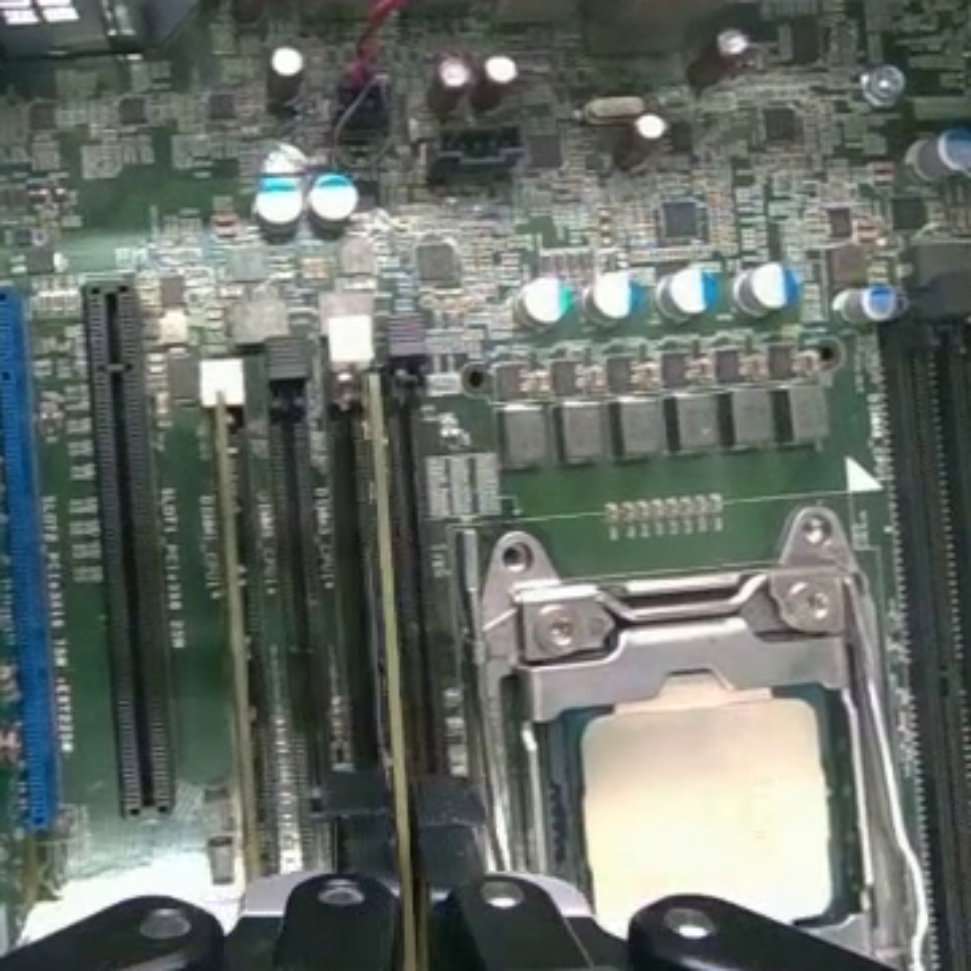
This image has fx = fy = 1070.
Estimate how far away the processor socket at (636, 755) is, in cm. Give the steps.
Real size ≈ 7.5 cm
Edges: (475, 769), (889, 735)
Size in the image = √((889 − 475)² + (769 − 735)²) = 415 px
Distance = focal length × real size / size in the image = 1070 × 7.5 / 415 = 19.3 cm
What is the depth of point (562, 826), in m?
0.186
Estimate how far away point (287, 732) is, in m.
0.187
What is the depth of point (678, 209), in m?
0.196
